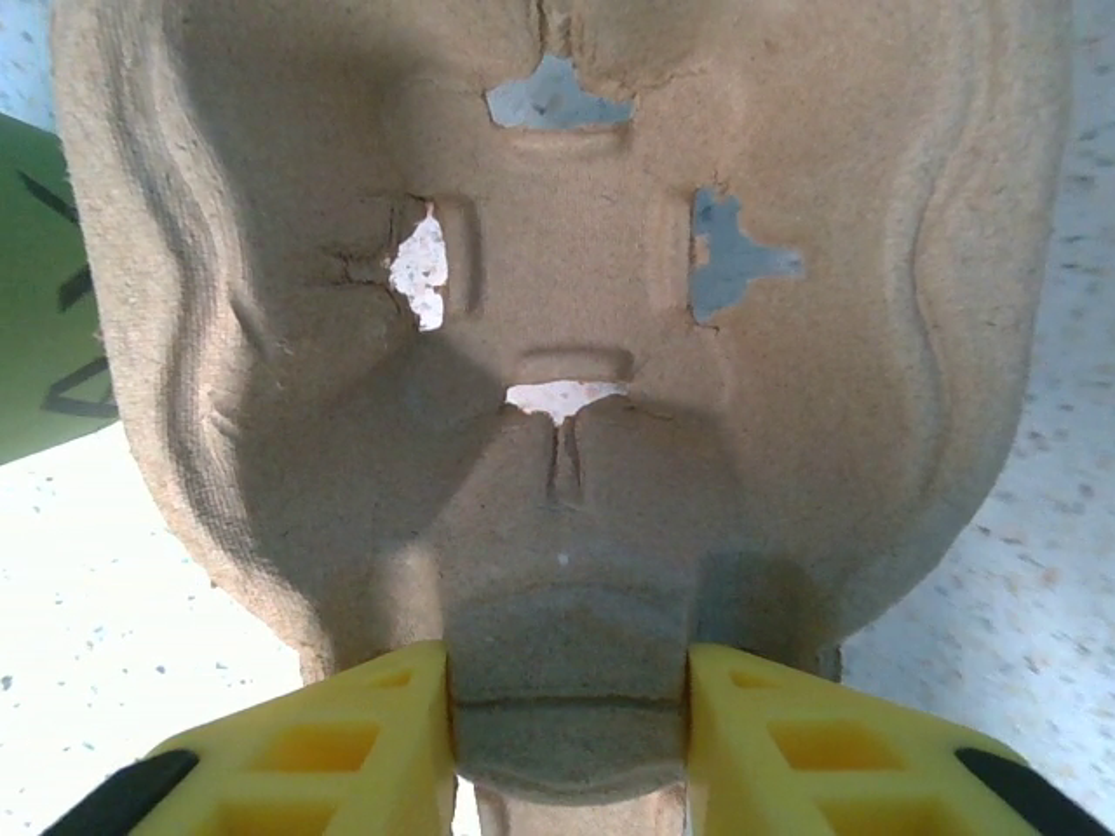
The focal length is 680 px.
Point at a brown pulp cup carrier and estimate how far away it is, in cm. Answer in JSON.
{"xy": [798, 448], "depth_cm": 9.3}
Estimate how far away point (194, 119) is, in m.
0.070
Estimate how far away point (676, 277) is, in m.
0.109
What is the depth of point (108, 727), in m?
0.184
